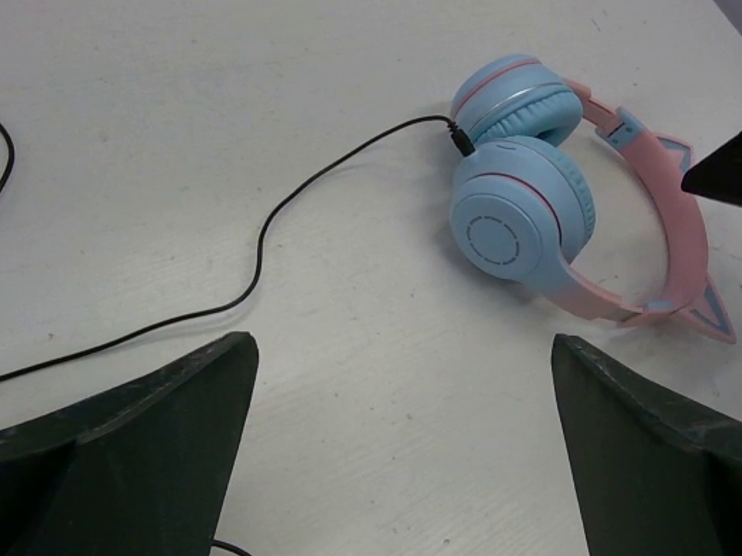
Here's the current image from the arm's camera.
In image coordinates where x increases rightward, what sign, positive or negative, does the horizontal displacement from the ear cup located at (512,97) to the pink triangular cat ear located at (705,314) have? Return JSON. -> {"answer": "positive"}
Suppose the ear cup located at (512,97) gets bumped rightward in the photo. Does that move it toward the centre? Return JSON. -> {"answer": "no"}
